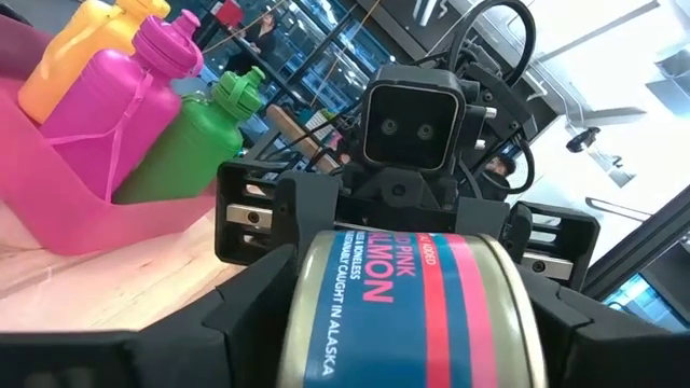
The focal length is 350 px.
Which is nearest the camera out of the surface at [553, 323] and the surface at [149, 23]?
The surface at [553, 323] is the nearer one.
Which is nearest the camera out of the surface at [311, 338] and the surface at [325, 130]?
The surface at [311, 338] is the nearer one.
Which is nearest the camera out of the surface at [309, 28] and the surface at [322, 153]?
The surface at [322, 153] is the nearer one.
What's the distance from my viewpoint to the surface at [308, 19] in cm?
That's 421 cm.
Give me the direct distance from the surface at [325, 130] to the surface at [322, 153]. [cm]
I'd say 26 cm.
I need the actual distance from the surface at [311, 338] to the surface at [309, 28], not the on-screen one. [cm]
Straight line: 468 cm.
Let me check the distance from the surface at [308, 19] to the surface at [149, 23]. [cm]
roughly 444 cm
